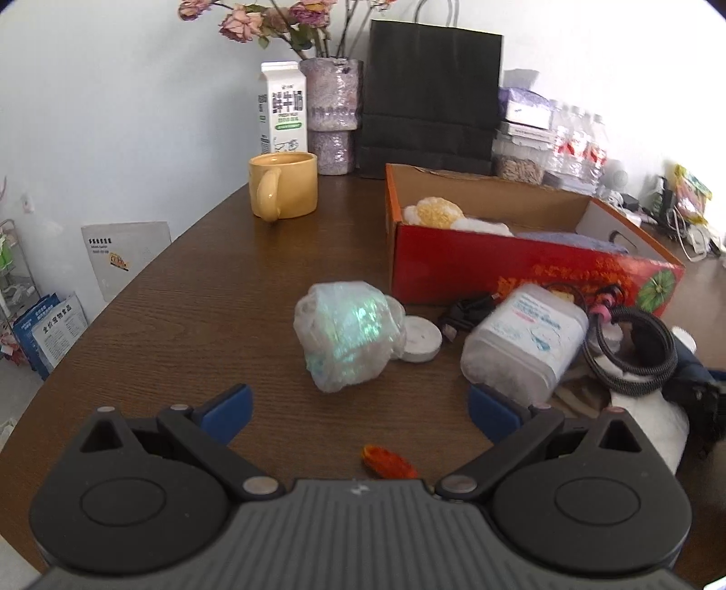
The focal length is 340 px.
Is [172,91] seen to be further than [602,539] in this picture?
Yes

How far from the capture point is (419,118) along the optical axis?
56.2 cm

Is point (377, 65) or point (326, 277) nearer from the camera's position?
point (326, 277)

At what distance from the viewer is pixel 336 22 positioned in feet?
1.724

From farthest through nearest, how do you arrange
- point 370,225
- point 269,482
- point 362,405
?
1. point 370,225
2. point 362,405
3. point 269,482

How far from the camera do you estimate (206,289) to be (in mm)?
295

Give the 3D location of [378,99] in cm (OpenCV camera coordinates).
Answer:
(3.2, -38.0, 55.0)

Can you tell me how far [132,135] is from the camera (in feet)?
2.281

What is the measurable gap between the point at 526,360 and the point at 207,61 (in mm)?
866

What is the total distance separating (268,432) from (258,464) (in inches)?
0.85

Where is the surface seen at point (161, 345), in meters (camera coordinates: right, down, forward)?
(-0.155, 0.033, 0.230)

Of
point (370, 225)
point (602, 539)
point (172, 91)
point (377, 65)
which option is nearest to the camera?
point (602, 539)

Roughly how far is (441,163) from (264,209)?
1.256 ft

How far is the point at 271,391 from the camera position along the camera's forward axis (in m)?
0.203

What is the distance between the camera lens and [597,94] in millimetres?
542

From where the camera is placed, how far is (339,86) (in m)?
0.531

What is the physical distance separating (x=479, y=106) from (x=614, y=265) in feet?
1.437

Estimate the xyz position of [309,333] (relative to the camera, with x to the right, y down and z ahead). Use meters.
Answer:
(-0.029, 0.017, 0.187)

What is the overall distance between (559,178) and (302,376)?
0.639 metres

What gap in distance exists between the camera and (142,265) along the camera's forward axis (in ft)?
3.034

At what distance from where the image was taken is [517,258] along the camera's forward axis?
9.74 inches

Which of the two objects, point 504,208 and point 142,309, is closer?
point 142,309

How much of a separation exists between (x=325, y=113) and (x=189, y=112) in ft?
1.287
